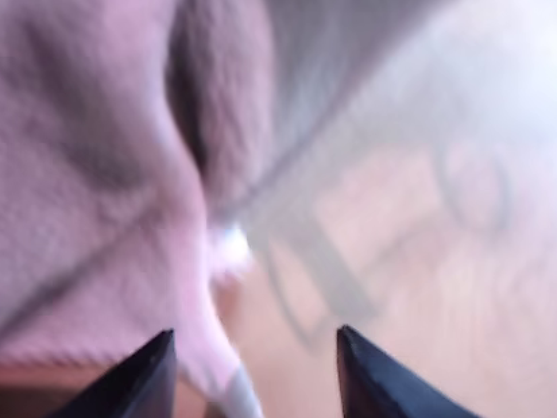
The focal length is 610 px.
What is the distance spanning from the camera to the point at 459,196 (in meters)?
0.303

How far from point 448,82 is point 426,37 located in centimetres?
4.3

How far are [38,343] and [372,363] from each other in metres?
0.121

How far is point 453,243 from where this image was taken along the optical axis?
28.2 centimetres

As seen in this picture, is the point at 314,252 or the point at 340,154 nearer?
the point at 314,252

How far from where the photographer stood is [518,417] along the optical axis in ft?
0.773

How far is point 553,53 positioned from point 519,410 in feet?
0.883

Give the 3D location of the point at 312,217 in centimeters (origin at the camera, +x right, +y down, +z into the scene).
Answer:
(1.5, 0.4, 26.7)

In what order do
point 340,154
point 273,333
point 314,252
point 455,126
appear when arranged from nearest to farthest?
point 273,333 → point 314,252 → point 340,154 → point 455,126

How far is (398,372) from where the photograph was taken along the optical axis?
10.9cm

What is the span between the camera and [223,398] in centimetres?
19.4

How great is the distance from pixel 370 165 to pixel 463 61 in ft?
0.414

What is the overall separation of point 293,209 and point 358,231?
0.098 ft

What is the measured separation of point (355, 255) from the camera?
0.261 metres

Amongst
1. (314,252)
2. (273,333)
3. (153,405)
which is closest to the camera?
(153,405)

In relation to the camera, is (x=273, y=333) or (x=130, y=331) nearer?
(x=130, y=331)

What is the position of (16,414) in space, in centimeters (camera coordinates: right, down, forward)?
(-7.9, 6.2, 18.0)

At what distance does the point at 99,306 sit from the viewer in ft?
0.626

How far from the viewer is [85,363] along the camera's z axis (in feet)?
0.636

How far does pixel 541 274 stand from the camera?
287 mm

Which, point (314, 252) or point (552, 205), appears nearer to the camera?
point (314, 252)

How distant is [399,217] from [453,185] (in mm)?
42

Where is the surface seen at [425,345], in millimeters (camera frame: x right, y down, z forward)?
(57, 53, 243)
